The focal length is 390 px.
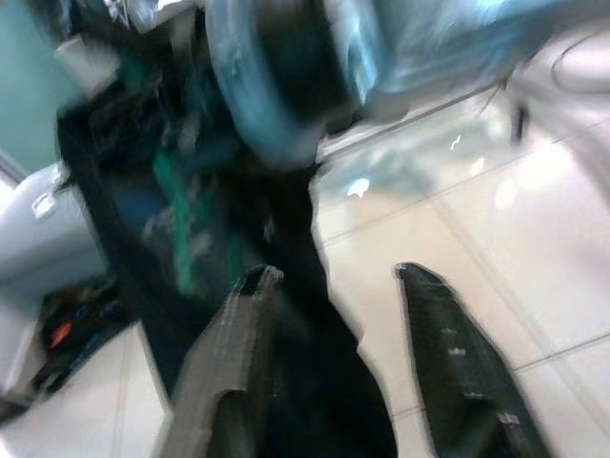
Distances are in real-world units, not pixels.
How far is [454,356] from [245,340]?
0.040 metres

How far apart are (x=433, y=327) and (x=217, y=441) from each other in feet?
0.155

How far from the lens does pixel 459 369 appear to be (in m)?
0.070

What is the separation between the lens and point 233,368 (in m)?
0.068

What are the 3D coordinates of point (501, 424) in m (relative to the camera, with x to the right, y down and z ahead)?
(0.030, 0.031, 0.060)

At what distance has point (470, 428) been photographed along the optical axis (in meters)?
0.066

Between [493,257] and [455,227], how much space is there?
0.136 m

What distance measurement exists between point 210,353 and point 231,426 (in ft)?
0.047

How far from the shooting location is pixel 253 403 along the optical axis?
0.220ft

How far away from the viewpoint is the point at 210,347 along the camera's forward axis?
0.074m

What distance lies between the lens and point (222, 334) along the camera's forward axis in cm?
7.6

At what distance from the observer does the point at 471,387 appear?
0.220 ft

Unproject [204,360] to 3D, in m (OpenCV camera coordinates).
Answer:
(-0.019, 0.025, 0.071)

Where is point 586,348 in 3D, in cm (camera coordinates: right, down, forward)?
(60.2, 26.4, 83.0)

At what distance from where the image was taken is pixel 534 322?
88.9 cm

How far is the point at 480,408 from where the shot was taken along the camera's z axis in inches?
2.55

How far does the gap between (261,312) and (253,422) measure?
0.021m

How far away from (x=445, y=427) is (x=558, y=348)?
96.6cm
